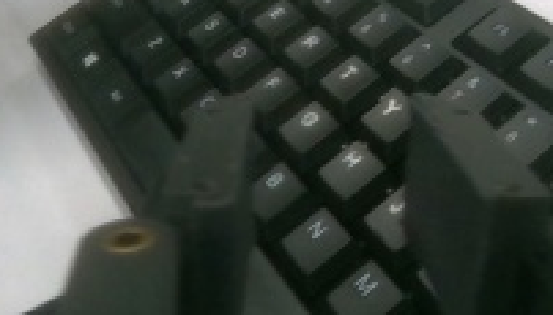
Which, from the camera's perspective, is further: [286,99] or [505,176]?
[286,99]

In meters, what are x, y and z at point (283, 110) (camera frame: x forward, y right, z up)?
(0.176, 0.002, 0.014)

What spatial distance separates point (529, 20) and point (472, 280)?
0.391 feet

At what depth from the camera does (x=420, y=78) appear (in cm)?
16.6

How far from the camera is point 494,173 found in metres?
0.08

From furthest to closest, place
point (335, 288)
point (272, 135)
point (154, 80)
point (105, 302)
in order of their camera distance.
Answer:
1. point (154, 80)
2. point (272, 135)
3. point (335, 288)
4. point (105, 302)

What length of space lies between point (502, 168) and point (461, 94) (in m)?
0.09

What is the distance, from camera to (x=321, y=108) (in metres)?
0.17

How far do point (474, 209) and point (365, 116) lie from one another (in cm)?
9.2

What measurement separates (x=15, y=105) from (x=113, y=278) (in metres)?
0.20

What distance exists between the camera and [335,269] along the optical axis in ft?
0.48

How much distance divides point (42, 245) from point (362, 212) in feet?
0.35

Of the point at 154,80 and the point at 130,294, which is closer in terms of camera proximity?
the point at 130,294

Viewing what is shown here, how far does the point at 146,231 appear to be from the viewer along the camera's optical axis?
0.226ft

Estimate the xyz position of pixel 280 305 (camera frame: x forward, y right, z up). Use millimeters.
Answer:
(146, 1, -35)

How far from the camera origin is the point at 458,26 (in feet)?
0.58

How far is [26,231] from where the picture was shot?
0.20 meters

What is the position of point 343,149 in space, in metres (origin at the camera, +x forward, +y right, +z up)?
(0.165, 0.018, 0.003)

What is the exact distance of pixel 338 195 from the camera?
6.11 inches

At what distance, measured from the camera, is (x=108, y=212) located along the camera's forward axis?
0.20 meters

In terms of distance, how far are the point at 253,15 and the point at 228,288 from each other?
146mm

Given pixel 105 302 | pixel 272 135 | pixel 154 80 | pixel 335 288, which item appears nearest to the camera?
pixel 105 302

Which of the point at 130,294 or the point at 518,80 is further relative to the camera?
the point at 518,80
